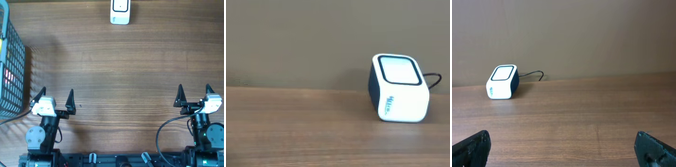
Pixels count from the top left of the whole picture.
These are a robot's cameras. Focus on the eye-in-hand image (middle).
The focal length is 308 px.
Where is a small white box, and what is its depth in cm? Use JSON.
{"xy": [398, 88], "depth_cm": 52.4}
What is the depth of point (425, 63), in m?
0.66
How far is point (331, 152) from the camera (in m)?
0.44
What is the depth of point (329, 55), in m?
0.63
